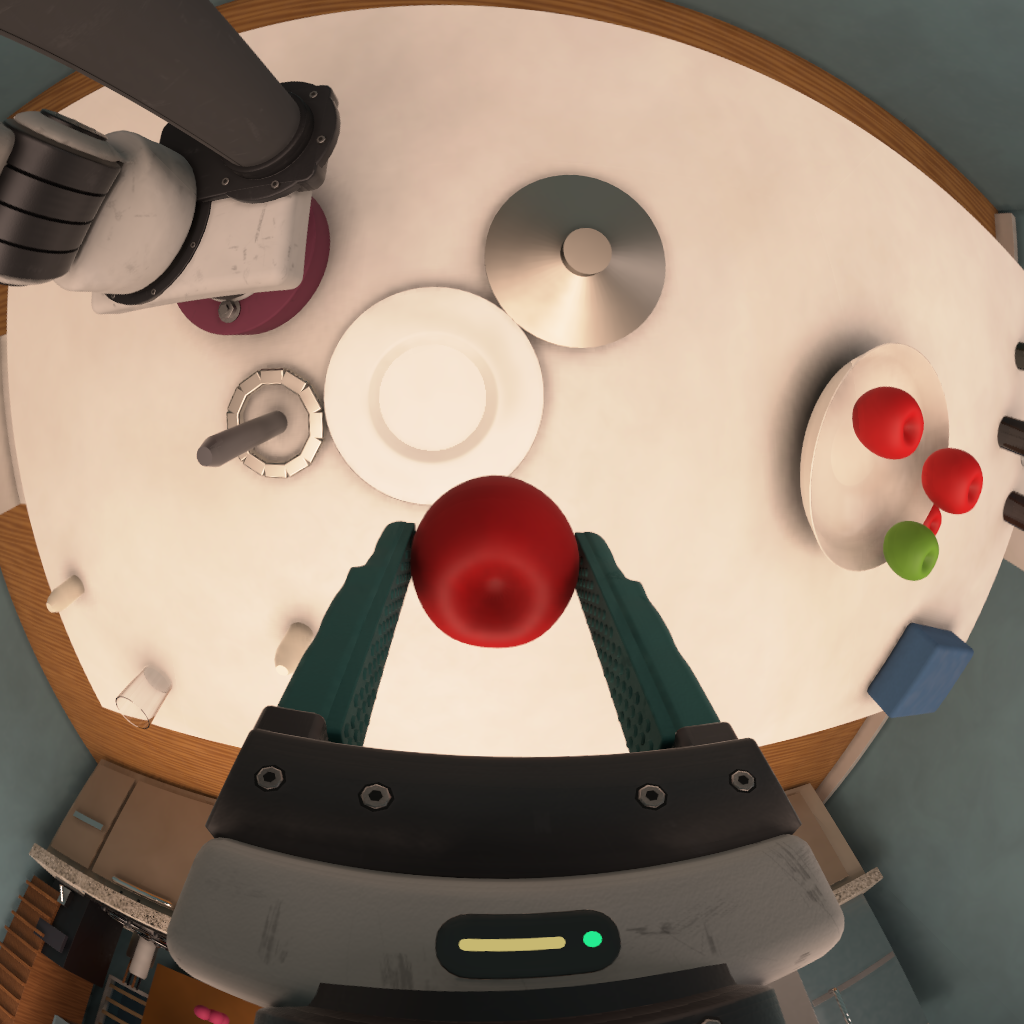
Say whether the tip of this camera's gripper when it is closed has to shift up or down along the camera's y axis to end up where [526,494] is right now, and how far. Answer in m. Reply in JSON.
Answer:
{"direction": "up", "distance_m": 0.019}

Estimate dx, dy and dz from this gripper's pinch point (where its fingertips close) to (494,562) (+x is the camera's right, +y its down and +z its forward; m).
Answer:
(0.002, 0.002, -0.036)

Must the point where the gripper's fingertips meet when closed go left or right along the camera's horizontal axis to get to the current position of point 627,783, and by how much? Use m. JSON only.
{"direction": "right", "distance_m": 0.023}

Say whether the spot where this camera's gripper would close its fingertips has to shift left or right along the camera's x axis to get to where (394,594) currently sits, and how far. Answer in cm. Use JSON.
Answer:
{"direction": "left", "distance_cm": 2.6}

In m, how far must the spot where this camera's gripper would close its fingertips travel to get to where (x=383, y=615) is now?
0.065

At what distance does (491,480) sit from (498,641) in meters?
0.053

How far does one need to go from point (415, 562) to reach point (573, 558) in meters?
0.050

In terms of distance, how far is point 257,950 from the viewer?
24 mm

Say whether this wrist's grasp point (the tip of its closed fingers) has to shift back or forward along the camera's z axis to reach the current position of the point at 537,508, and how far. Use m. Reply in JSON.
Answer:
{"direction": "back", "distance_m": 0.028}

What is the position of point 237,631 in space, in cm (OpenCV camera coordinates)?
(-37.2, 16.2, 51.3)

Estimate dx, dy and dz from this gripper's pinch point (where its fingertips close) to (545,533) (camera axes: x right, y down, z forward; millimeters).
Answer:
(17, -7, -33)

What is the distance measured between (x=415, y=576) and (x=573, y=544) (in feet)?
0.171

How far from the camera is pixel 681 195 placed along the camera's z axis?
0.366 m

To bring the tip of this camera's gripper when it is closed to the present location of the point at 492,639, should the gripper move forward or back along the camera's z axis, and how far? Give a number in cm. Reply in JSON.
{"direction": "back", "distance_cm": 2.7}

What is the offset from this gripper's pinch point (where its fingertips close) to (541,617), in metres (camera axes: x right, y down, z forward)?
(0.016, 0.020, -0.030)

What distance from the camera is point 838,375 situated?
1.290ft

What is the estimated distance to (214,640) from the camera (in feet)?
1.694

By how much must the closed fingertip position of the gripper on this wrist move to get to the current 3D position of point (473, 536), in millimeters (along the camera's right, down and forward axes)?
(-5, -6, -38)

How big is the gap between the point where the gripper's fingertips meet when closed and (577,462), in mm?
314

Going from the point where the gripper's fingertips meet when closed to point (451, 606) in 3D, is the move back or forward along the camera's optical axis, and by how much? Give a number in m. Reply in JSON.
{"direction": "back", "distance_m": 0.032}
